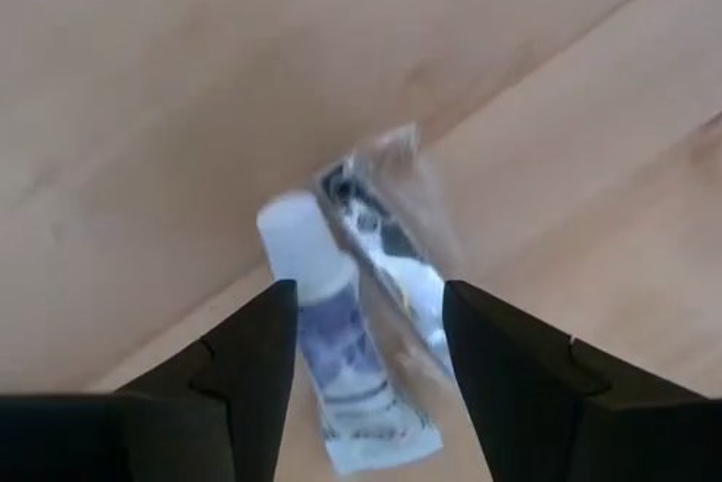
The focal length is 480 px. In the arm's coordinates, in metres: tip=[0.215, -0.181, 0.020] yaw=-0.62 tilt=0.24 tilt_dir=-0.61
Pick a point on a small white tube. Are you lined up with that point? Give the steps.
Small white tube: at (330, 339)
Spot straight below the gripper: (354, 276)
Error right in the picture ≈ -0.007 m
Error up in the picture ≈ -0.017 m
Picture right, in the arm's axes = (cos(yaw), sin(yaw)) = (cos(-0.62), sin(-0.62)) = (0.814, -0.581)
Picture up, in the arm's axes = (-sin(yaw), cos(yaw)) = (0.581, 0.814)
Move = error right × picture right + error up × picture up = -0.007 × (0.814, -0.581) + (-0.017) × (0.581, 0.814) = (-0.016, -0.010) m
New position = tip + move = (0.215, -0.181) + (-0.016, -0.010) = (0.199, -0.191) m
Distance to move = √((-0.016)² + (-0.010)²) = 0.019 m
Lined up (within 0.02 m)? 0.019 < 0.02, so yes
